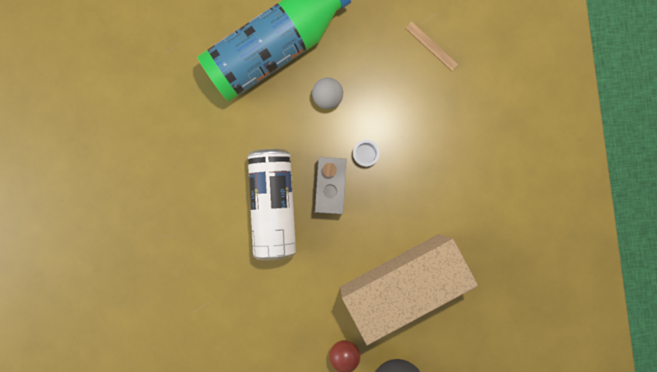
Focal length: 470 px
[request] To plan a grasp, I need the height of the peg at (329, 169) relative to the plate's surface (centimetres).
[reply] 1.0
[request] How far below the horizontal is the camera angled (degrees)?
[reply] 89
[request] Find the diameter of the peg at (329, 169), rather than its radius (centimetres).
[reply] 1.8
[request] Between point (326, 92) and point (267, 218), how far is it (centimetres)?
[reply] 17.1
